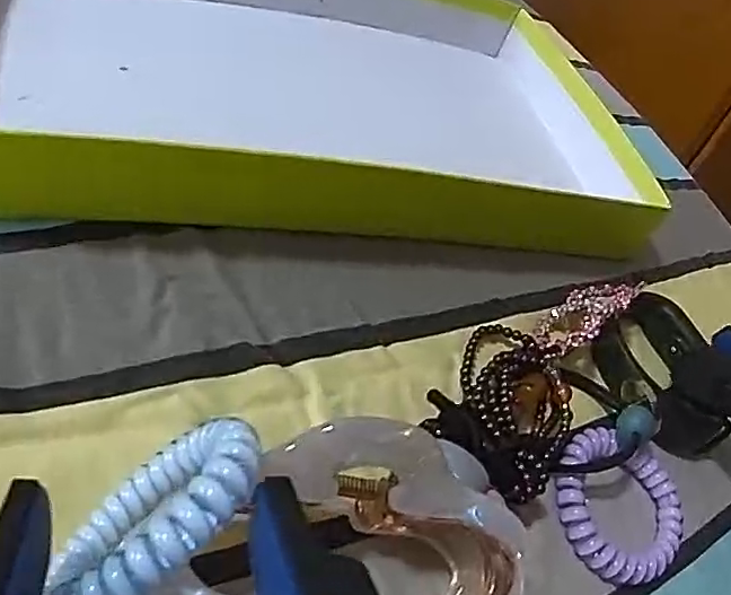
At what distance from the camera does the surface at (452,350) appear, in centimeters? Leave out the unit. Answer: 21.8
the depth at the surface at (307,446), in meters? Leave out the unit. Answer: 0.132
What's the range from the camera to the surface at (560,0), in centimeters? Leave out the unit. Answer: 124.1
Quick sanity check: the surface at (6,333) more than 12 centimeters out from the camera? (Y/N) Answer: Y.
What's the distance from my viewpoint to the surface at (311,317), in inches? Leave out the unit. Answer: 7.9
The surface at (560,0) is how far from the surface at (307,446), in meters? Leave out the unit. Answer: 1.327
